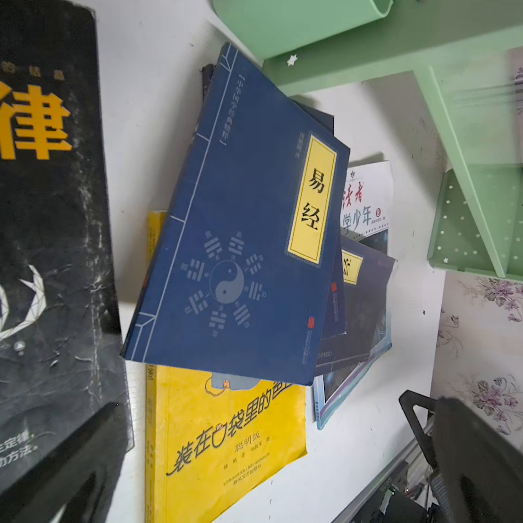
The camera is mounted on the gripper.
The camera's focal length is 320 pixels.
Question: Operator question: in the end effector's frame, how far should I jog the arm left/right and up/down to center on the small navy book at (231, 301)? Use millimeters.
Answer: left by 30; down by 33

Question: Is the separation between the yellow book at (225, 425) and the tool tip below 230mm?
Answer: yep

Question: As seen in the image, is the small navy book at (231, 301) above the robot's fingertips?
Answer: yep

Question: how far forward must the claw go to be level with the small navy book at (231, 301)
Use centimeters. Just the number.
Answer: 9.6

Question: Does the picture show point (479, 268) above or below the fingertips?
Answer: above

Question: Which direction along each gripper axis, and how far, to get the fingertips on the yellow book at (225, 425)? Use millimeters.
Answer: left by 41; down by 137; forward by 92

